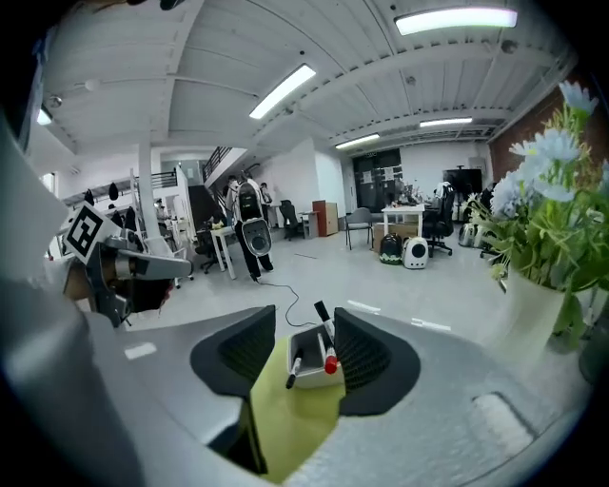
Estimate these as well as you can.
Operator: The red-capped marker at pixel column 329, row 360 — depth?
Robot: around 14.4 centimetres
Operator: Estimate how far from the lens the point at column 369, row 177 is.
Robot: around 446.0 centimetres
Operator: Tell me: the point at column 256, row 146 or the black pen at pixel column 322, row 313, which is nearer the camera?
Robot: the black pen at pixel column 322, row 313
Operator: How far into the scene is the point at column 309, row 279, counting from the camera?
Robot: around 181.9 centimetres
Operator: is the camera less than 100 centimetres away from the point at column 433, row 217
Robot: no
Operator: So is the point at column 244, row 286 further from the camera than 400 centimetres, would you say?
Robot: no
